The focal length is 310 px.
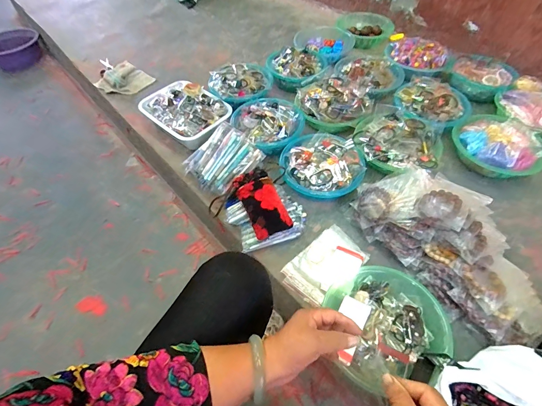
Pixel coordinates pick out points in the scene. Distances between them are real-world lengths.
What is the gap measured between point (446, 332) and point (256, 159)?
582 mm

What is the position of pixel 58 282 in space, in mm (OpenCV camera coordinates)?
(-637, 239, 906)

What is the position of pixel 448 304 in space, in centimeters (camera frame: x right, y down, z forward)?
(37.9, 21.8, 68.1)

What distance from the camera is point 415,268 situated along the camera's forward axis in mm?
731

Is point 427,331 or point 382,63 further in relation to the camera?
point 382,63

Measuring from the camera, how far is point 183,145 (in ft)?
3.225

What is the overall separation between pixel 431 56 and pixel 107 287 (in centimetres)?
134.9

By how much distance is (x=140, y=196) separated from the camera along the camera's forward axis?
1.111m

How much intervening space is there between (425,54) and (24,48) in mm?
2030

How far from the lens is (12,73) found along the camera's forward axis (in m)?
1.691

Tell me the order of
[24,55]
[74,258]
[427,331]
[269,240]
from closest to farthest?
[427,331] → [269,240] → [74,258] → [24,55]

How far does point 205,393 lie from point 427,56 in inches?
50.25

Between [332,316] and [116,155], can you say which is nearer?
[332,316]

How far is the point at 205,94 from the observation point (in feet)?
3.358

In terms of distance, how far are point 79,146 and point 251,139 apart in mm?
868

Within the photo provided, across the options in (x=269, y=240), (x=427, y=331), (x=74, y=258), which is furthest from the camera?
(x=74, y=258)

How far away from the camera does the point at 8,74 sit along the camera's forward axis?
166.1 centimetres

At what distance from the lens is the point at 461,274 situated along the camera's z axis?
0.661m

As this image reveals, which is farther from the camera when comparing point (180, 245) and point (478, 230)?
point (180, 245)

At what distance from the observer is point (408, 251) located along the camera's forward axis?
2.371 feet

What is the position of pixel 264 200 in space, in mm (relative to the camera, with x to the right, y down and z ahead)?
(-19, -6, 747)

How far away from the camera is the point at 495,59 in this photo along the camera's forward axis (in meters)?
1.167

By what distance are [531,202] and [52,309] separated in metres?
1.374
